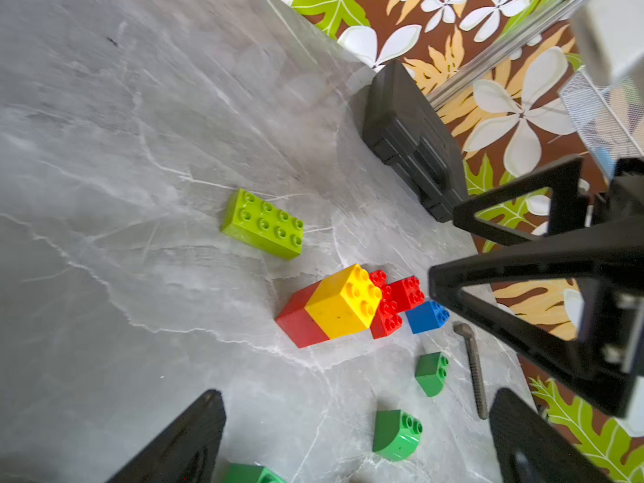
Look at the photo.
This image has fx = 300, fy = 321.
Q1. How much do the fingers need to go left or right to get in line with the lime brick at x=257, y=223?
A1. That's 3.1 in to the left.

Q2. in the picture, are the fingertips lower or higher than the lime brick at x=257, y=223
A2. The fingertips are lower in the picture.

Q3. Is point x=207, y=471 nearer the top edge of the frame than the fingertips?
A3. No.

